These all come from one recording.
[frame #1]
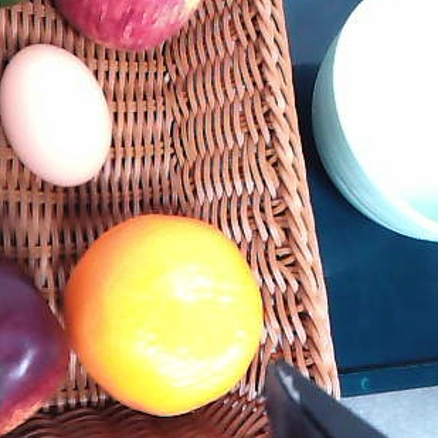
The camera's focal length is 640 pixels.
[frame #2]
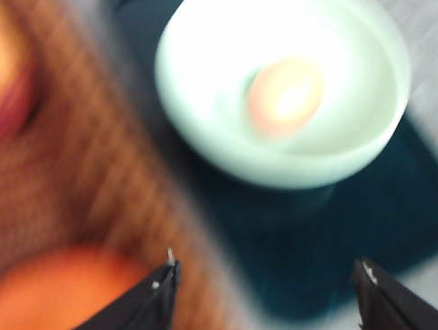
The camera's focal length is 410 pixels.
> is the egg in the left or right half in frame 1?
left
